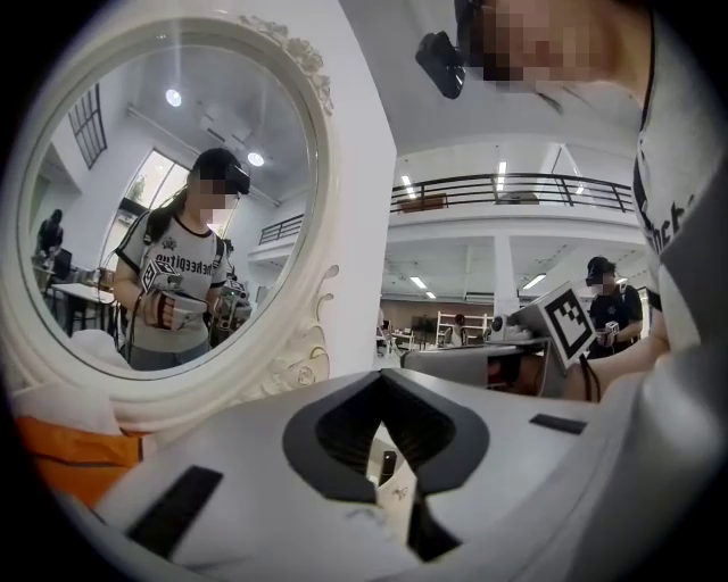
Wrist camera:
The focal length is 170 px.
Q1. Length of the straight line joining the spot at column 255, row 363 and the spot at column 320, row 199, in millimeters?
A1. Looks like 306 mm.

Q2. How much distance lies between the spot at column 288, row 381 and the spot at column 299, row 256, point to point, in millimeters?
A2. 219 mm

Q3. The spot at column 255, row 363 — depth, in millimeters?
A3. I'd estimate 206 mm.

